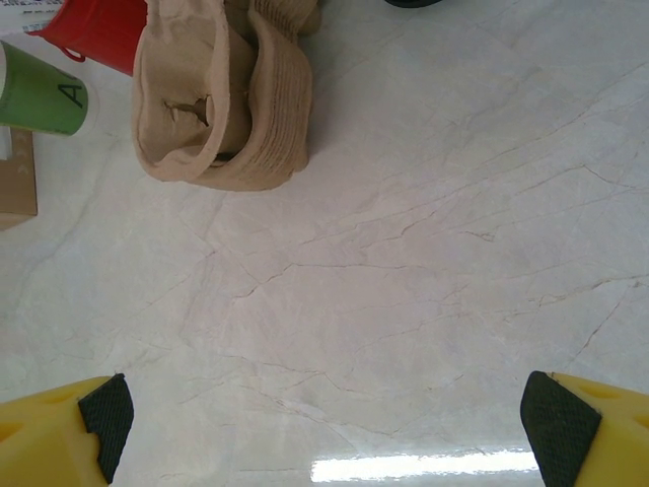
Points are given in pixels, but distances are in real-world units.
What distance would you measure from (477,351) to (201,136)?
0.767 ft

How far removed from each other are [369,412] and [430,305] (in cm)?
8.8

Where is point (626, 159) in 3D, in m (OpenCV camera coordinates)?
(0.168, -0.047, 0.216)

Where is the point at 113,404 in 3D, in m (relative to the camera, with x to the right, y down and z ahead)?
(-0.045, 0.035, 0.087)

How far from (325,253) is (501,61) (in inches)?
6.78

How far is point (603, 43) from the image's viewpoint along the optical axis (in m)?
0.222

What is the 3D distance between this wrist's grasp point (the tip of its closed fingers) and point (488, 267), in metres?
0.187

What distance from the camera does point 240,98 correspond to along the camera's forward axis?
0.235 meters

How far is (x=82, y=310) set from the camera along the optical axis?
0.445 m

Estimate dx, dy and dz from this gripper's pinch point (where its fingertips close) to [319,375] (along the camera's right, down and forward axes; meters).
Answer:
(-0.001, 0.064, 0.207)

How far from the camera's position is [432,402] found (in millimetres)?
260

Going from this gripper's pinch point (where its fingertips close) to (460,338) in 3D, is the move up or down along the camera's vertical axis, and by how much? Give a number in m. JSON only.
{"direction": "down", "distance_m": 0.024}

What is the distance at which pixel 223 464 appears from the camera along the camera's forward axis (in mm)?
341

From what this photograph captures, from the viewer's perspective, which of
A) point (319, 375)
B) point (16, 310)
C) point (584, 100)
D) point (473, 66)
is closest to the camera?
point (584, 100)

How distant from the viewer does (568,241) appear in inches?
8.94

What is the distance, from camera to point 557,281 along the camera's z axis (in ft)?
0.752

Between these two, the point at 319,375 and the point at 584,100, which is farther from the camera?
the point at 319,375

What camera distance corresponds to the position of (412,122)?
273 mm

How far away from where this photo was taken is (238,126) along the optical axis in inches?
9.00

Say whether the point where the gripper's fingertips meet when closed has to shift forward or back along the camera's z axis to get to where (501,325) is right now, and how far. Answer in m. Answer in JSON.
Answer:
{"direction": "forward", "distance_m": 0.150}

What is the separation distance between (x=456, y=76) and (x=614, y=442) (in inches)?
9.66

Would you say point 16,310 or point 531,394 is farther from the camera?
point 16,310

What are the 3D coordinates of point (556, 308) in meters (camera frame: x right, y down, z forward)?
(0.137, 0.037, 0.229)

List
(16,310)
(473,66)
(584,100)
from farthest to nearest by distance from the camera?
(16,310)
(473,66)
(584,100)

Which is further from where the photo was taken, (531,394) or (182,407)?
(182,407)

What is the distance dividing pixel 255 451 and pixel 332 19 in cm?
35.1

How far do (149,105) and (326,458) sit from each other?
279mm
